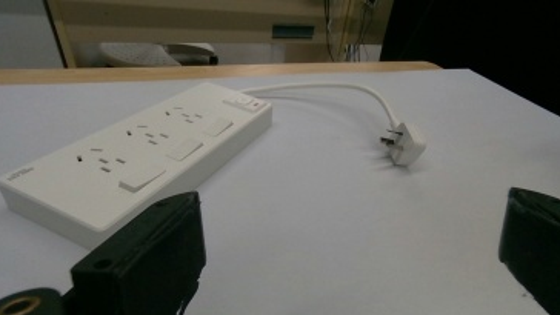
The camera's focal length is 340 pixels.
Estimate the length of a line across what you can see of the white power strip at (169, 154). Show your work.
True span ≈ 21.7 cm
Edge pixels: (31, 219), (271, 108)
Span in pixels = √((271 − 31)² + (219 − 108)²) = 264 px
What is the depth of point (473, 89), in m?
0.58
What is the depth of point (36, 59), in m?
1.08
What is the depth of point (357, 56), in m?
1.73
